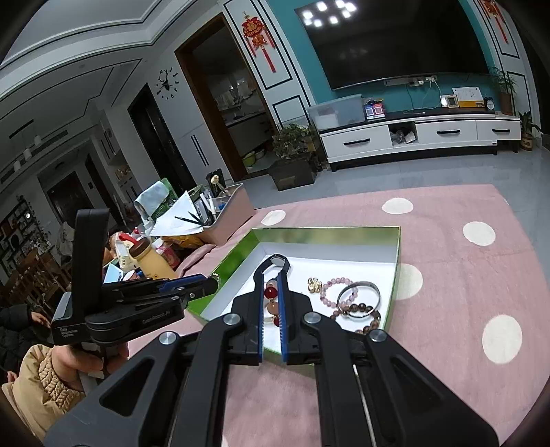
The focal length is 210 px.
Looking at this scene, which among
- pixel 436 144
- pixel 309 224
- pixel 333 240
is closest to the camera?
pixel 333 240

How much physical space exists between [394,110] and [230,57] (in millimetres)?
3203

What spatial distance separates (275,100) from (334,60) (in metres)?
0.765

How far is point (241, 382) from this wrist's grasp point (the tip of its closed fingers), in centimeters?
20.7

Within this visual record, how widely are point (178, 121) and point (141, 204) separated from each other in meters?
2.623

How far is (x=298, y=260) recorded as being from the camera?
0.396m

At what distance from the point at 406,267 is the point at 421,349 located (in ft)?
0.454

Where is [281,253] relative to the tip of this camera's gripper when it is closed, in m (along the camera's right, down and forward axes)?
(0.016, 0.024, 0.291)

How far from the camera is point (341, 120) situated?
153.7cm

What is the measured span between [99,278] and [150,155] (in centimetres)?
410.7

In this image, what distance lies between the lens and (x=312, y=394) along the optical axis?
0.182 metres

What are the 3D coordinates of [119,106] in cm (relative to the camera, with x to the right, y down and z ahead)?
(-282.5, -216.7, 270.7)

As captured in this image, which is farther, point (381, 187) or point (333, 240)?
point (381, 187)

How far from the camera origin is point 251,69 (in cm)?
178.8

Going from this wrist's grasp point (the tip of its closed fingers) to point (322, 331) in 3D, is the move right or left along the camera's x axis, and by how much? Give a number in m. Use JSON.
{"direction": "right", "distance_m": 0.017}

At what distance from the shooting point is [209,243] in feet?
1.894

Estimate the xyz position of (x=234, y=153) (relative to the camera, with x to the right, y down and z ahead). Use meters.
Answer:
(-0.533, -0.996, 2.865)

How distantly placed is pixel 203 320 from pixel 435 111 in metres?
2.002

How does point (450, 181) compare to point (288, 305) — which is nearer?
point (288, 305)

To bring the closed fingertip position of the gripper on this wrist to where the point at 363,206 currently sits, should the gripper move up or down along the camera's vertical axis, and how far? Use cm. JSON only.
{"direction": "up", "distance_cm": 7.6}

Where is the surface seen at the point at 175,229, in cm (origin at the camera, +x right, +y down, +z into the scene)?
(-27.8, 1.7, 56.8)

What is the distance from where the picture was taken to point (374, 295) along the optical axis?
26.4 centimetres

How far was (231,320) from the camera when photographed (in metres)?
0.077

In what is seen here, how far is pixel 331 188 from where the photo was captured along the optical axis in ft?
5.306

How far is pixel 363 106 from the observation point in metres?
1.452

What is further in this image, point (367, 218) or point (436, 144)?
point (436, 144)

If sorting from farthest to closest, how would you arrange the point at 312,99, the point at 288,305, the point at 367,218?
1. the point at 312,99
2. the point at 367,218
3. the point at 288,305
